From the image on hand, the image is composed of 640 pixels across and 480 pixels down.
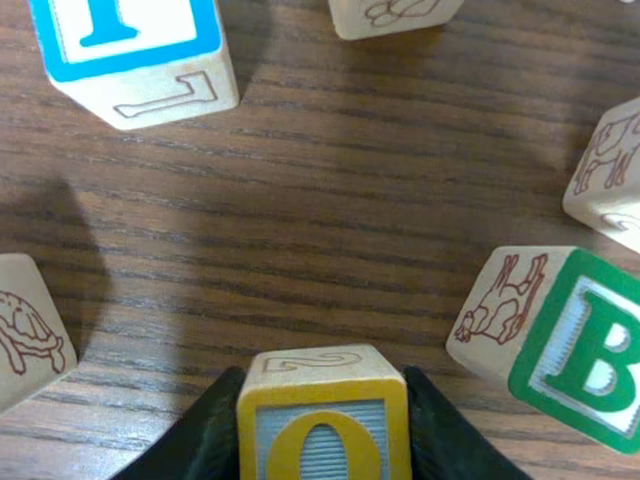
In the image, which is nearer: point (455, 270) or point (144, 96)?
point (144, 96)

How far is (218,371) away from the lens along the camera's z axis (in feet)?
0.343

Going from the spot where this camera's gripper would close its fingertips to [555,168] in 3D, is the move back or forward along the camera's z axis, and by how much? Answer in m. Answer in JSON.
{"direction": "forward", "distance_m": 0.018}

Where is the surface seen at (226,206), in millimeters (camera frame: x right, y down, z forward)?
(-23, -8, 105)

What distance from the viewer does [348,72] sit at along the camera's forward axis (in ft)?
0.356

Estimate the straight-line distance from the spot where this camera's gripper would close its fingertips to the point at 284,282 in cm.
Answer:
2.7

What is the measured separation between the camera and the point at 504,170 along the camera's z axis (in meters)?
0.112

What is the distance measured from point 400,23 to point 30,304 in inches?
4.14

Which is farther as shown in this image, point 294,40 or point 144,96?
point 294,40

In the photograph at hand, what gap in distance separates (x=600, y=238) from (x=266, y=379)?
9.5 cm

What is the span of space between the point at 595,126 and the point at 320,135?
0.073 m

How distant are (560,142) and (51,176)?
128 mm

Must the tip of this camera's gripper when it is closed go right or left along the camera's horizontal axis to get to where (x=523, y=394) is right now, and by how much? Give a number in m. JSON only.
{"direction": "right", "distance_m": 0.039}

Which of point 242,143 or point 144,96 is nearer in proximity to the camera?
point 144,96

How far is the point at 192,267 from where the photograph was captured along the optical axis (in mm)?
104

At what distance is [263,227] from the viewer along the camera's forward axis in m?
0.106

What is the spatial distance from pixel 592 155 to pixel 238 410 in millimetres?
103

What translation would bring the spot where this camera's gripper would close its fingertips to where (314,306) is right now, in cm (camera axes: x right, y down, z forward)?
(0.0, -1.8, 1.1)

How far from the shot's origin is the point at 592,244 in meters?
0.114

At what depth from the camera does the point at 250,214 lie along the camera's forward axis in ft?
0.347

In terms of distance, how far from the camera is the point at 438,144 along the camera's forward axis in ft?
0.361

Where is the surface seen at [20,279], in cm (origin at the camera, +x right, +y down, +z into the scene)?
(-6.4, 0.8, 9.1)

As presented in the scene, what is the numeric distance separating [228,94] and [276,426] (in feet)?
0.226

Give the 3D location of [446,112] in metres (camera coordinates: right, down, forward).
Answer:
(0.032, -0.032, 0.110)

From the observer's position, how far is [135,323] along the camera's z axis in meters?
0.103
